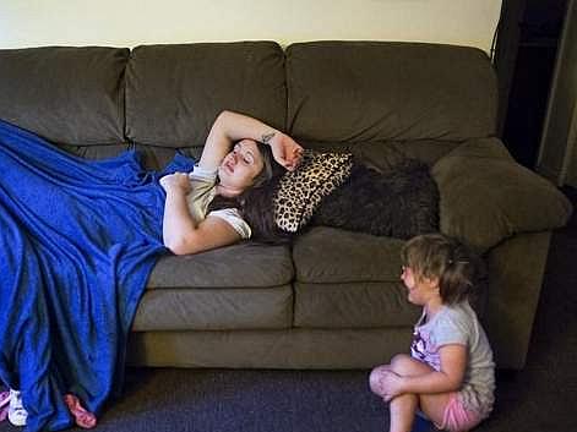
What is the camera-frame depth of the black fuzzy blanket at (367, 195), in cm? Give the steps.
Opposite edges: (311, 220), (439, 220)
Physical span across the view ≈ 39.9 cm
Span in pixels = 439 - 311 = 128 px
Focal length ≈ 640 px
Depth = focal length · physical span / span in pixels = 640 · 39.9 / 128 = 199.5 cm
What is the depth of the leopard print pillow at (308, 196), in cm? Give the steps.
Opposite edges: (346, 151), (278, 228)
Physical span across the view ≈ 33.0 cm
Span in pixels = √((346 - 278)² + (228 - 151)²) = 103 px
Depth = focal length · physical span / span in pixels = 640 · 33.0 / 103 = 205.0 cm
